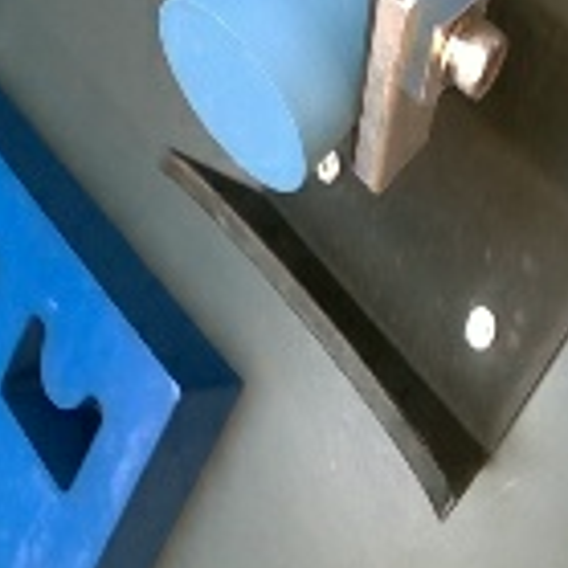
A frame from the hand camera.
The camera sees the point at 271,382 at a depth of 27.4 centimetres.
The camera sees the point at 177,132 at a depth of 30.0 centimetres.
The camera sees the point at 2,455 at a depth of 26.8 centimetres.
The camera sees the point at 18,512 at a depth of 26.3 centimetres.
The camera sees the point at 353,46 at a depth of 13.1 centimetres.
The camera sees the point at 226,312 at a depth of 28.4 centimetres.
